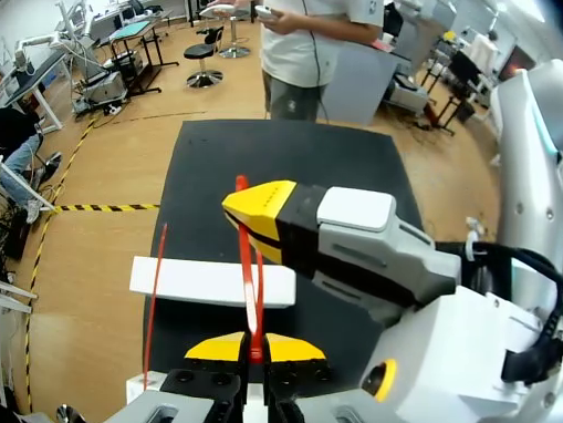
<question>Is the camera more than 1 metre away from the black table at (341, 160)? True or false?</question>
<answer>false</answer>
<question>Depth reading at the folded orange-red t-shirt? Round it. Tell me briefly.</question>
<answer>No folded orange-red t-shirt in view, so I can't say.</answer>
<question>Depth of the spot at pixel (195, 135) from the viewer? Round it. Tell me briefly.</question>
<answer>Around 0.6 metres.</answer>
